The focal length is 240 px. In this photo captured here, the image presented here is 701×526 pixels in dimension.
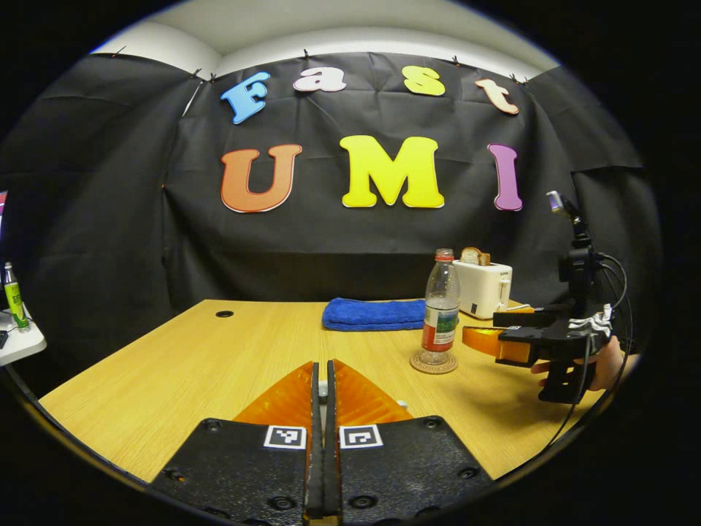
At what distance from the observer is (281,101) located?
711 mm

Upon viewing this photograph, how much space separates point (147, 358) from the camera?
0.255 meters

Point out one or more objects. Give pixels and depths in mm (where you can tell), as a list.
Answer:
- white teapot lid [319,393]
- green bottle [13,295]
- wooden table [189,379]: 243 mm

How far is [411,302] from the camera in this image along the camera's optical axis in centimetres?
63.3

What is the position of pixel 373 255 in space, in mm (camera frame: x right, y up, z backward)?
(72, 27, -713)

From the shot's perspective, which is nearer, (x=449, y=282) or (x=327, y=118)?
(x=449, y=282)

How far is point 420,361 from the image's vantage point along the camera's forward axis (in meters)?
0.356

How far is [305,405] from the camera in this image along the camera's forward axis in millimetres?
90

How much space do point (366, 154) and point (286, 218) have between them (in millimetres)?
365

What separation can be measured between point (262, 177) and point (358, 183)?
13.30 inches

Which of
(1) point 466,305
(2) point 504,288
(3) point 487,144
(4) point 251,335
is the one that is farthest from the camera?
(3) point 487,144

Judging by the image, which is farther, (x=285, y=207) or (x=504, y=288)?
(x=285, y=207)

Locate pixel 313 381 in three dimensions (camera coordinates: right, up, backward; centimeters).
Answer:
(-1.9, -7.7, -11.5)

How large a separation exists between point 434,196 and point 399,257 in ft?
0.852

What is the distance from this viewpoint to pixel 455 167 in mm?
682

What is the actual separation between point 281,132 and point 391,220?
565 mm

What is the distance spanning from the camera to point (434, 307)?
331 mm

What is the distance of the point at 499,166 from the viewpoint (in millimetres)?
650
